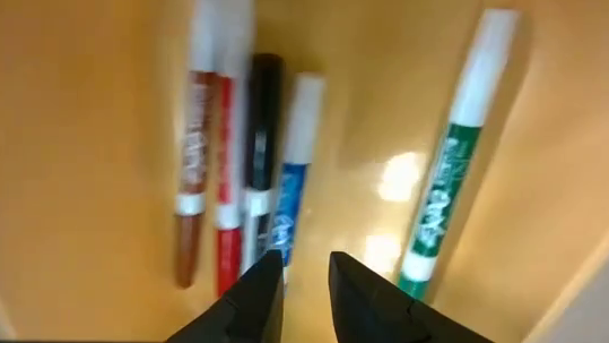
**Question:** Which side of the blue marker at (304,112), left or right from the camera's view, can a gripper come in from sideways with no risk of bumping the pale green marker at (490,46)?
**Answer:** left

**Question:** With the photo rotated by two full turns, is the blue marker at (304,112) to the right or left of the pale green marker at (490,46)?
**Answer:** left

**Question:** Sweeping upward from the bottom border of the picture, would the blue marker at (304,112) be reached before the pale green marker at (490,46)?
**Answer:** yes

